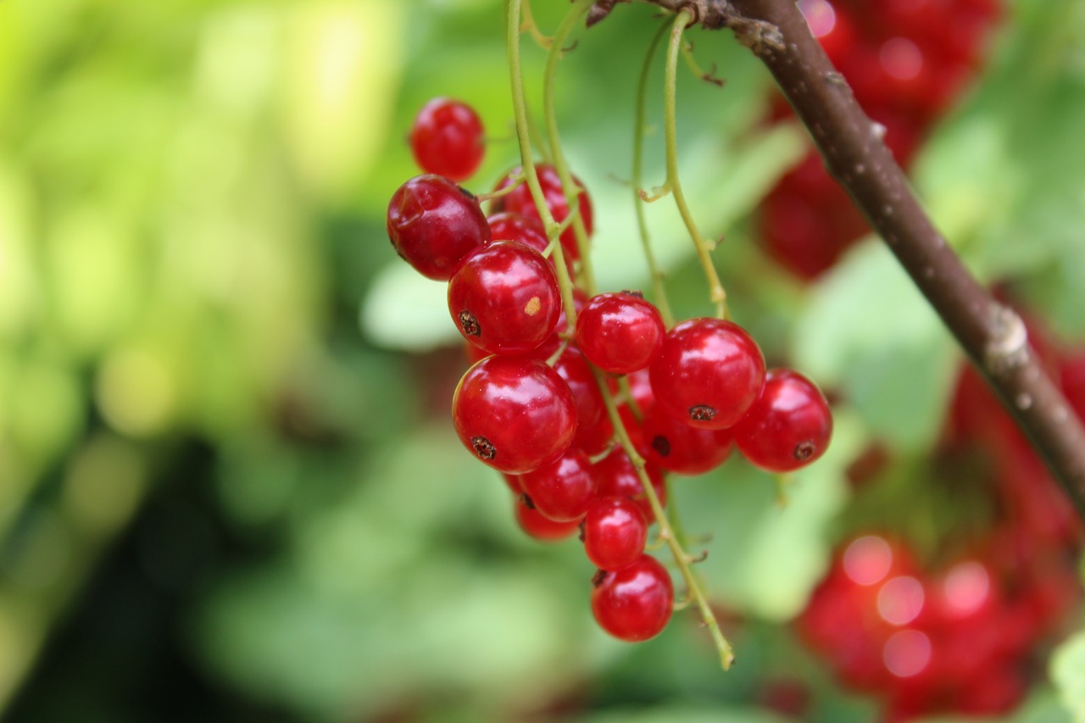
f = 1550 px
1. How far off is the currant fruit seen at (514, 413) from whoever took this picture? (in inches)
I'd estimate 4.7 in.
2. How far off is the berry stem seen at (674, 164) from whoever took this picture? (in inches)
I'd estimate 4.7 in.
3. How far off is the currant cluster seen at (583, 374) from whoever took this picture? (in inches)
I'd estimate 5.2 in.
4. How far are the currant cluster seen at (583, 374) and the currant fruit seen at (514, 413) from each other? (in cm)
My estimate is 1.3 cm.
